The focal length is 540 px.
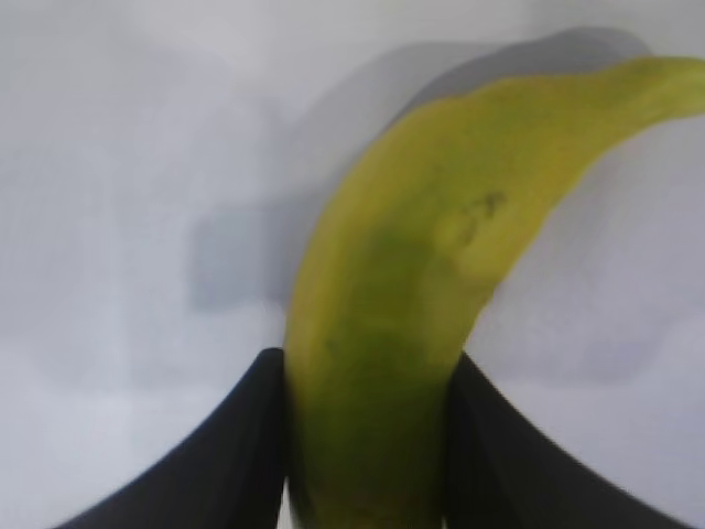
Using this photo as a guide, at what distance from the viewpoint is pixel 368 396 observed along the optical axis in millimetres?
87

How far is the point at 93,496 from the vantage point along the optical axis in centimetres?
13.5

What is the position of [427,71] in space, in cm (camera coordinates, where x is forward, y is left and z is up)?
(11.5, -1.6, 3.7)

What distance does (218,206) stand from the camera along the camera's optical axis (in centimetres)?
12.0

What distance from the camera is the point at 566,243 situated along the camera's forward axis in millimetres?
125

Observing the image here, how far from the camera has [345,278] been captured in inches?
3.36

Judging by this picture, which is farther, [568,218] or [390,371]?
[568,218]

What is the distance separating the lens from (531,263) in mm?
126

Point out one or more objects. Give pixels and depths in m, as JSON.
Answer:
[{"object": "banana", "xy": [408, 320], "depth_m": 0.086}]

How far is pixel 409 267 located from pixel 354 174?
21mm

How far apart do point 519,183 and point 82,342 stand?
102 millimetres

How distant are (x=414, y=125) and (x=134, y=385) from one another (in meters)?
0.090

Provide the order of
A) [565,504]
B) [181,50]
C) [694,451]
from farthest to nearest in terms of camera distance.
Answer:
[694,451] → [181,50] → [565,504]

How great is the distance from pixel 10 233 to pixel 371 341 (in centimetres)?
8.7

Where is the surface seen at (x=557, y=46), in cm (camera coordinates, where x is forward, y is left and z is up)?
(11.5, -4.3, 4.2)

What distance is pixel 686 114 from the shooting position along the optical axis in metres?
0.103

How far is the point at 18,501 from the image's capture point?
0.134 m

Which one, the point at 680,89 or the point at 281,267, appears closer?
the point at 680,89
